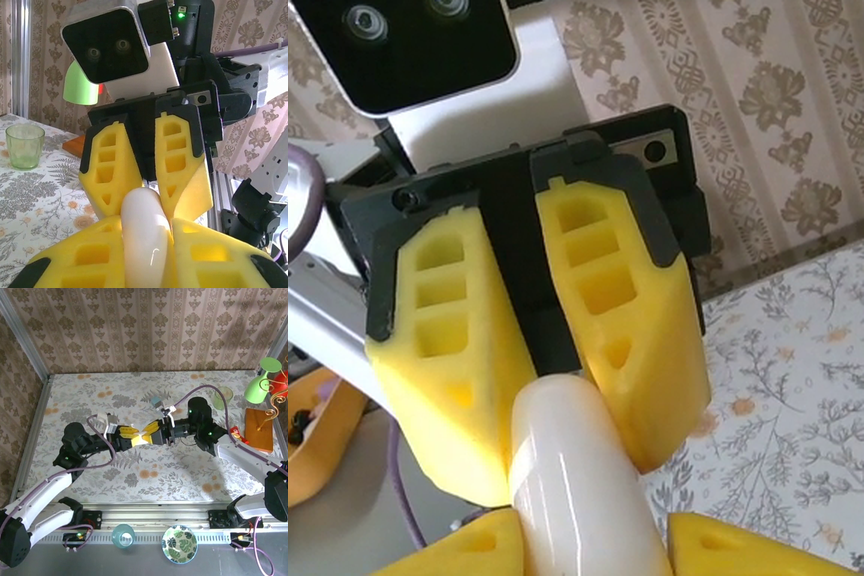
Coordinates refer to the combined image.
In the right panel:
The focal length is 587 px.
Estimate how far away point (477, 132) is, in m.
0.163
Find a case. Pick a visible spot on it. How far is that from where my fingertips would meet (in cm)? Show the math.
Where the fingertips would meet: at (601, 543), depth ≈ 9.3 cm
Case: at (584, 541), depth ≈ 7.7 cm
Ahead = object depth - fingertip depth = 7.7 - 9.3 = -1.6 cm
Right of the fingertips ≈ -0.2 cm
Down from the fingertips ≈ -0.7 cm
Straight-line distance = sqrt(ahead^2 + right^2 + down^2) = sqrt((-1.6)^2 + (-0.2)^2 + (-0.7)^2) = 1.8 cm
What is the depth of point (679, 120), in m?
0.162
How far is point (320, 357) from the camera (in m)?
0.425
